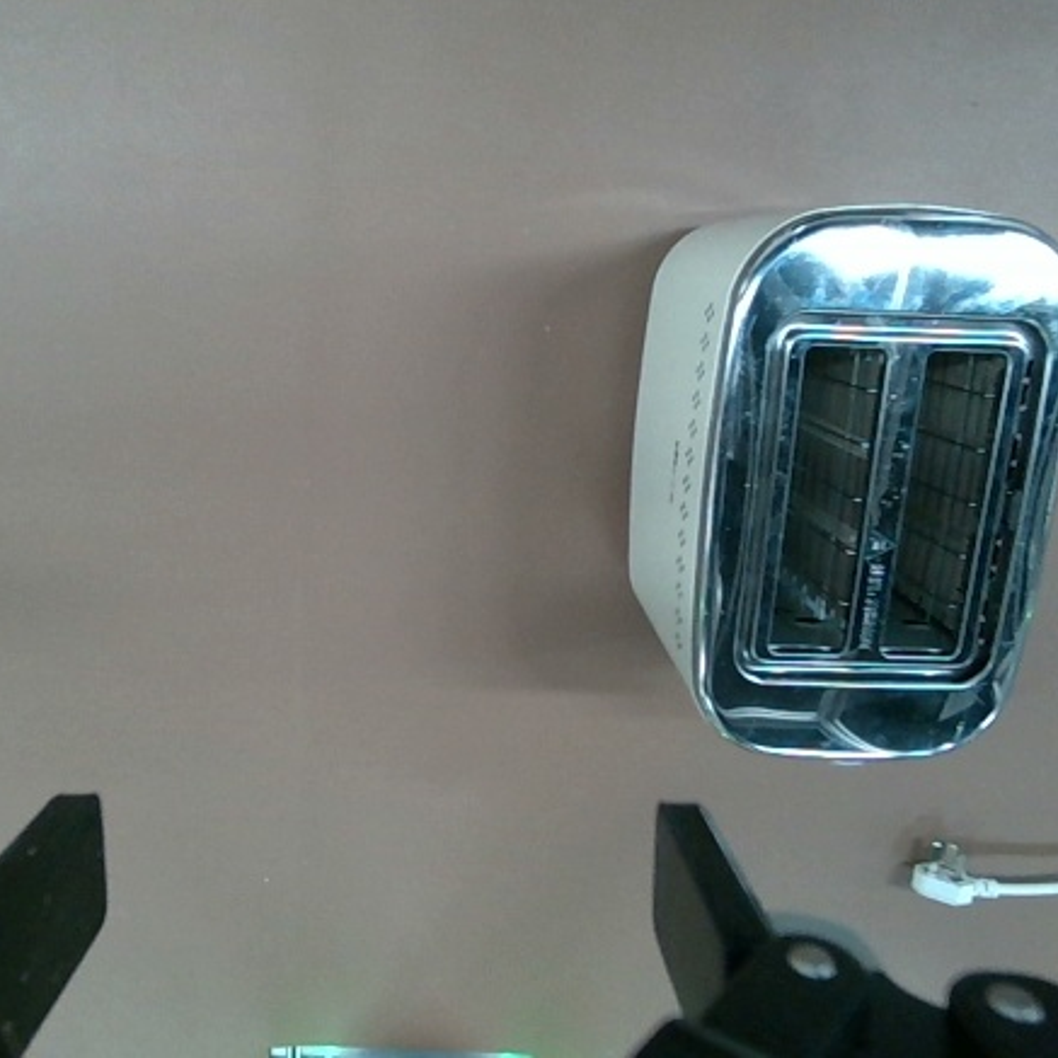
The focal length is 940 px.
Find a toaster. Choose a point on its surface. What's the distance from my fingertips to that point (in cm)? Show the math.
Where the fingertips would meet: pixel (387, 822), depth: about 16.4 cm
Toaster: pixel (855, 393), depth: about 40.7 cm
Ahead = object depth - fingertip depth = 40.7 - 16.4 = 24.3 cm
Right of the fingertips: about 18.8 cm
Down from the fingertips: about -9.8 cm
Total distance = sqrt(ahead^2 + right^2 + down^2) = sqrt(24.3^2 + 18.8^2 + (-9.8)^2) = 32.2 cm
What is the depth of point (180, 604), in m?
0.60
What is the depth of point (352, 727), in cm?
62.2
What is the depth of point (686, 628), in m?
0.44
